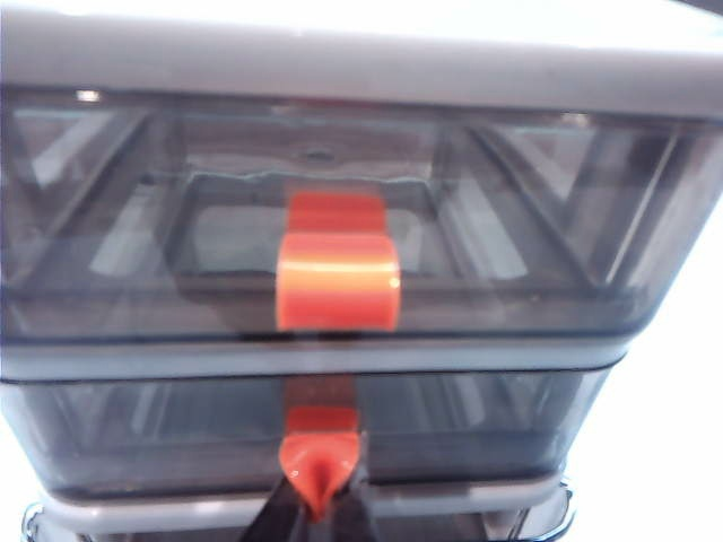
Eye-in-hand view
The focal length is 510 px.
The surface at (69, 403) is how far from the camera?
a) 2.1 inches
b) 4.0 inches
b
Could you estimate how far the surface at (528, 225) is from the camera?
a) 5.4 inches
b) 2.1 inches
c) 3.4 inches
c
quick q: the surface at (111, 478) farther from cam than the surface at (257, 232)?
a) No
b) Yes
b
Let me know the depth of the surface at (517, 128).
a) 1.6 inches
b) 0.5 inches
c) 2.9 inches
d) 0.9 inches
c
